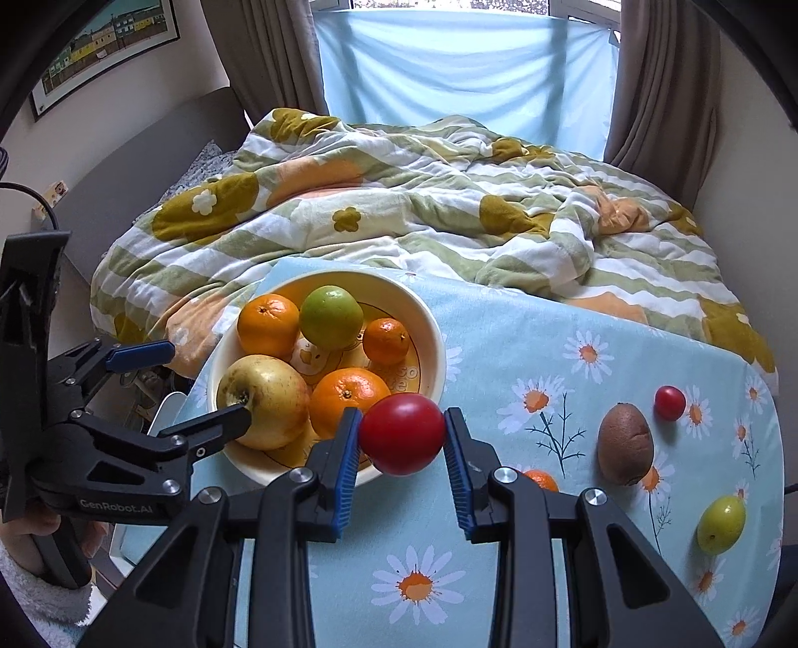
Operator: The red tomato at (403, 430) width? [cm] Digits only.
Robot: 3.1
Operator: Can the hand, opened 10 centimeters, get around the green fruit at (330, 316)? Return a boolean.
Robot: True
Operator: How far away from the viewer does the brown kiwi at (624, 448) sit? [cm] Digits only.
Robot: 16.5
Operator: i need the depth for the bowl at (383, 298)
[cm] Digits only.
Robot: 27.4
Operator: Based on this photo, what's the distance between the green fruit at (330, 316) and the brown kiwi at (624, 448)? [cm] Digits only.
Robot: 24.3
